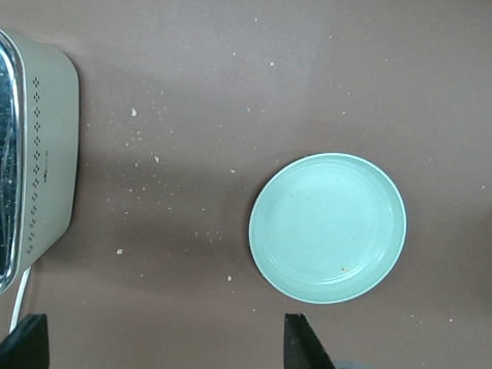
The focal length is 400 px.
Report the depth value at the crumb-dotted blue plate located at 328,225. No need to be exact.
524 mm.
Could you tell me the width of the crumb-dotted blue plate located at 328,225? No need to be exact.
199 mm.
